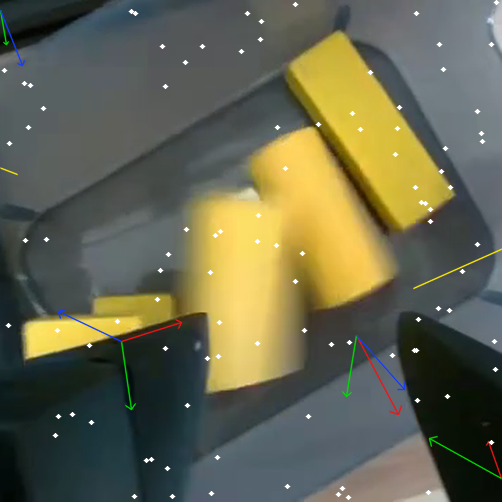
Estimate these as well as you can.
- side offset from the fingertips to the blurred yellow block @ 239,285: Left by 0.018 m.
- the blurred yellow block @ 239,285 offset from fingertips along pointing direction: 0.038 m.
